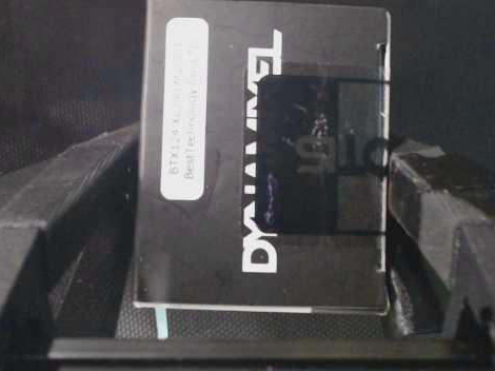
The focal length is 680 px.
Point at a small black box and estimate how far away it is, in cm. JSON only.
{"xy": [266, 96], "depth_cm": 13.5}
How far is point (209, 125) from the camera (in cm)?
13.4
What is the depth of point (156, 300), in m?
0.129
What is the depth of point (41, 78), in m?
0.183
